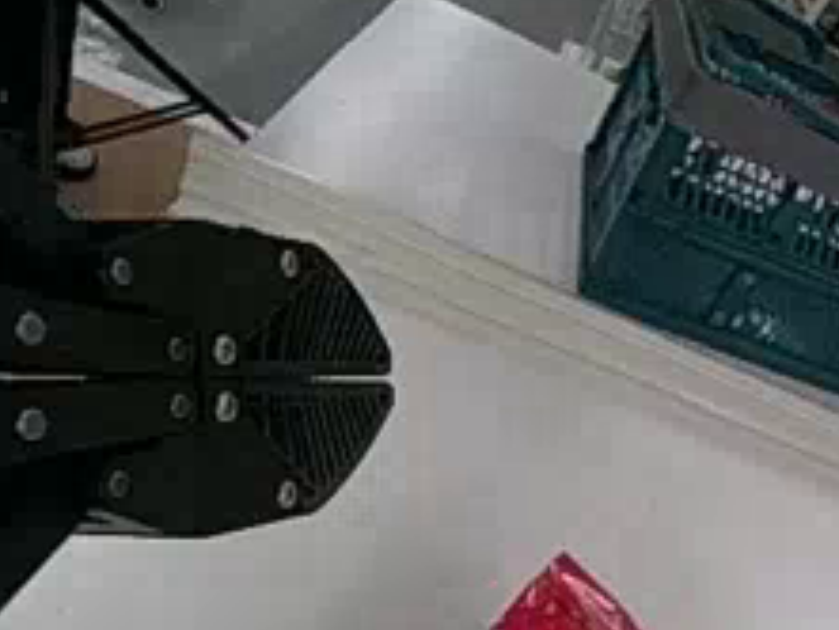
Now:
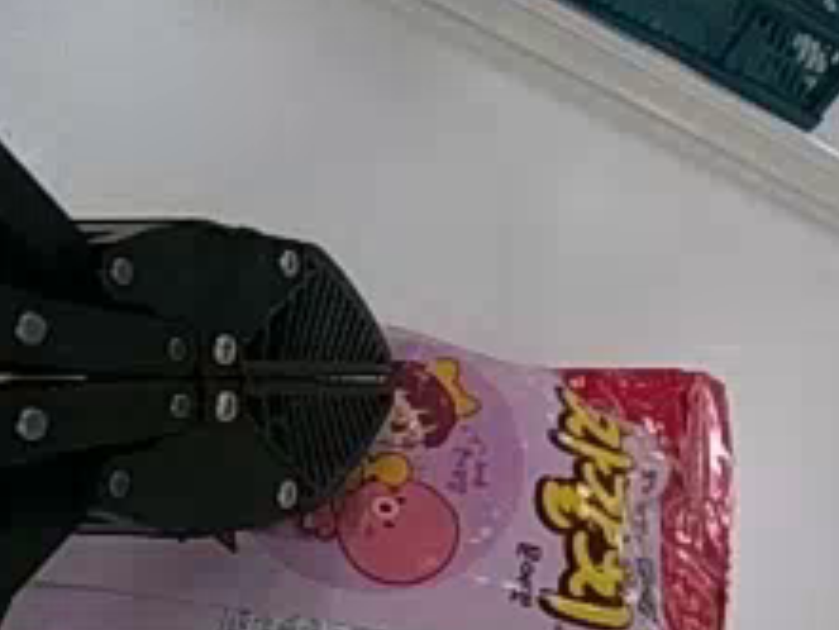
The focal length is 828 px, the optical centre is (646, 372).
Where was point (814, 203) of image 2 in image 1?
out of view
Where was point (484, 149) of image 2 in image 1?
[636, 513]
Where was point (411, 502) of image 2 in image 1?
out of view
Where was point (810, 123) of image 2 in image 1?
out of view
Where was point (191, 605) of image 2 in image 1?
out of view
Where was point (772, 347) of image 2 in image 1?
out of view
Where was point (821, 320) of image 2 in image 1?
out of view
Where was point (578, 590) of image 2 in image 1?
out of view
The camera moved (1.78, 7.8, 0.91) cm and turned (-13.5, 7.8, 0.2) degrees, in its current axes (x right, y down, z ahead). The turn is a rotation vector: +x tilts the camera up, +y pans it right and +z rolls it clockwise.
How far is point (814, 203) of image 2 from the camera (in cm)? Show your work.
Match in image 1: out of view, so can't triangulate
Estimated depth ≈ 52.6 cm
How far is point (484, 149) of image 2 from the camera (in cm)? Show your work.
Match in image 1: (636, 513)
Lens distortion: small
Without the rotation = (636, 513) rotated by (13.5, -7.8, -0.2) degrees = (523, 317)
Parallax in y = 317 - 149 = 168 px
Pixels from centre = 317 - 372 = -55 px
Depth = (focal length × move down - pixels from centre × move ahead) / parallax = (828 × 7.8 - (-55) × 0.91) / 168 = (6458.4 - (-50.05)) / 168 = 6508.45 / 168 = 38.7 cm
